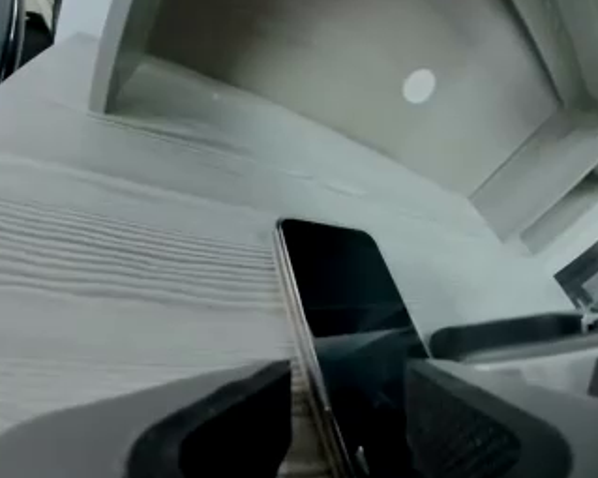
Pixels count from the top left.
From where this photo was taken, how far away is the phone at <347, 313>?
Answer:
0.142 m
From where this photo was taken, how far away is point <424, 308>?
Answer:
0.195 m
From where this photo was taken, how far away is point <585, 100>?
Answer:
0.317 m
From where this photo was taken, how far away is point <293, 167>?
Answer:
0.232 m
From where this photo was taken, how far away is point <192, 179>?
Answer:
0.163 m
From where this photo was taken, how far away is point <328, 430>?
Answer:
0.098 m
